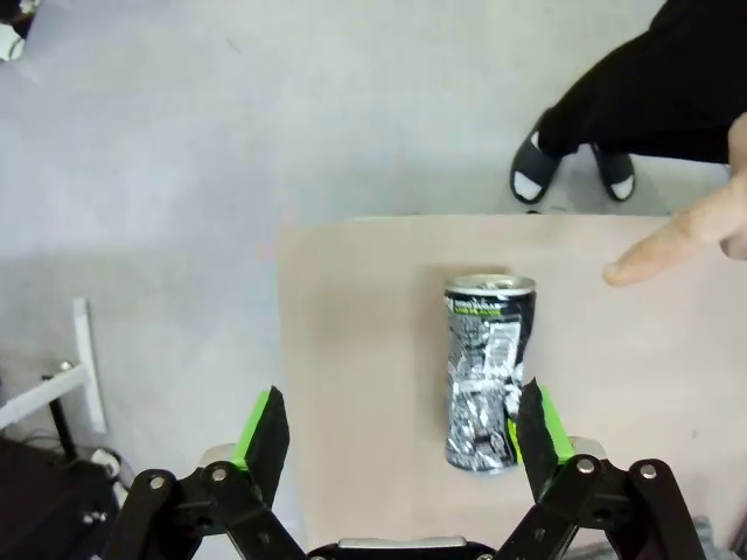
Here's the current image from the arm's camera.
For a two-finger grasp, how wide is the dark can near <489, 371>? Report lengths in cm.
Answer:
4.1 cm.
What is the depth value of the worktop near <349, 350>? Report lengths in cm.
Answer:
26.3 cm.
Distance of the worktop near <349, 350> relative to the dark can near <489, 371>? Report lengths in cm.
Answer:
9.0 cm.
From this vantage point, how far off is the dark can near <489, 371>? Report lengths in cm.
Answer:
21.8 cm.
